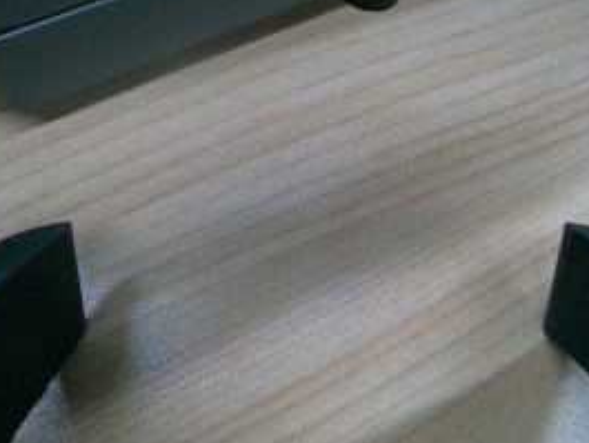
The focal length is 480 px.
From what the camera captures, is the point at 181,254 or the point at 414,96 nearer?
the point at 181,254

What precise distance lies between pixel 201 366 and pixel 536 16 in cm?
16.7

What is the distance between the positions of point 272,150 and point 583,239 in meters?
0.08

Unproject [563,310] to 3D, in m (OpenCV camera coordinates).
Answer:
(0.051, 0.017, 0.096)

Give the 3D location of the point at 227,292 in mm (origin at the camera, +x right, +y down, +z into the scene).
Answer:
(-17, 18, 121)

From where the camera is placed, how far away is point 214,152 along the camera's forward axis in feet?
0.47

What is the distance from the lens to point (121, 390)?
108 mm

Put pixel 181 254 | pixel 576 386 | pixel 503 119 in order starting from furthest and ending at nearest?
pixel 503 119, pixel 181 254, pixel 576 386

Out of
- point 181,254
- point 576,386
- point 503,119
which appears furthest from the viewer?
point 503,119

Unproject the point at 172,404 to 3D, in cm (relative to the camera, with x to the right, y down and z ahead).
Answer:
(-2.8, 4.1, 10.8)

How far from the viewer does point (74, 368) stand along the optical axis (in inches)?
3.81

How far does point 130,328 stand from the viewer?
0.12 metres

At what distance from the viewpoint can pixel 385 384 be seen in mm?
113

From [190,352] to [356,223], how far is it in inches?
2.16

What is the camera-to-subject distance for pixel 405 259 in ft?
0.42

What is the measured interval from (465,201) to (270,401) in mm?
76

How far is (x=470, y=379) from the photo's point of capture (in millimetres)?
114

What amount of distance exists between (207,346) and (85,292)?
1.33 inches

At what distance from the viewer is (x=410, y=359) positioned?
11.6 centimetres

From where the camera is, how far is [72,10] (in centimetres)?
11.5

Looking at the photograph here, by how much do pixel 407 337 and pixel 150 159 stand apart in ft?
0.28

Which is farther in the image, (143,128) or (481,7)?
(481,7)

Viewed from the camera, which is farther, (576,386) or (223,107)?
(223,107)
